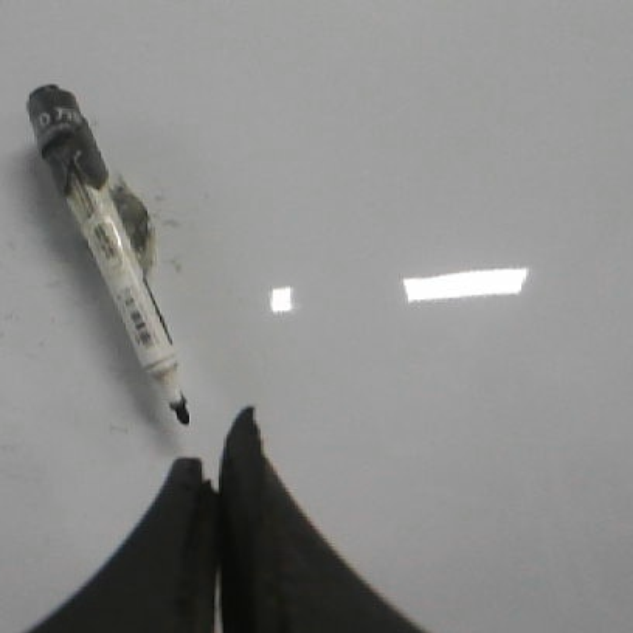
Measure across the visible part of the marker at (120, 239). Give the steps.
Physical span: about 11.4 cm
Opposite edges: (46, 85), (177, 358)
Span in the image = sqrt((177 - 46)^2 + (358 - 85)^2) = 303 px
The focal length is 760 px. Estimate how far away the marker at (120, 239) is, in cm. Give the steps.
Depth = focal length * physical span / span in the image = 760 * 11.4 / 303 = 28.6 cm
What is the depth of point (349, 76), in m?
0.317
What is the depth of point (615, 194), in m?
0.317
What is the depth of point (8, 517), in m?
0.314
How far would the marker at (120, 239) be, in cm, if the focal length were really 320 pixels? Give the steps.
Depth = focal length * physical span / span in the image = 320 * 11.4 / 303 = 12.0 cm
